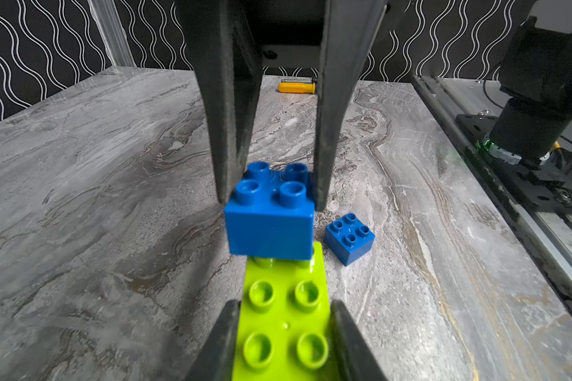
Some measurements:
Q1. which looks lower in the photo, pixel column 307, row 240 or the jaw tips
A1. The jaw tips are lower in the photo.

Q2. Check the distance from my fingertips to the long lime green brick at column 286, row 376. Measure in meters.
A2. That's about 0.03 meters.

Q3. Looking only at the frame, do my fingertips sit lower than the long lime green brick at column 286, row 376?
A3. No.

